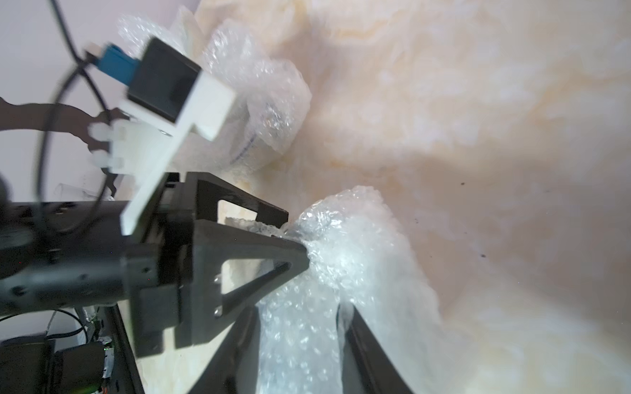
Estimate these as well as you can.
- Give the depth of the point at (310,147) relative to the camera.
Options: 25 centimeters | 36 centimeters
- 25 centimeters
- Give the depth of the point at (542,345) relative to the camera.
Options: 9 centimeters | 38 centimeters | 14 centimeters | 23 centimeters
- 14 centimeters
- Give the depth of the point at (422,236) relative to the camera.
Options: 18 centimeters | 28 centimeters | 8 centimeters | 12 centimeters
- 18 centimeters
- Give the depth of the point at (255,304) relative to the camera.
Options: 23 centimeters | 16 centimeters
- 16 centimeters
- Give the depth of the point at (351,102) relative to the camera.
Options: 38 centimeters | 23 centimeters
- 23 centimeters
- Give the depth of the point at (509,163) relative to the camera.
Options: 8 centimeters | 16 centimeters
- 16 centimeters
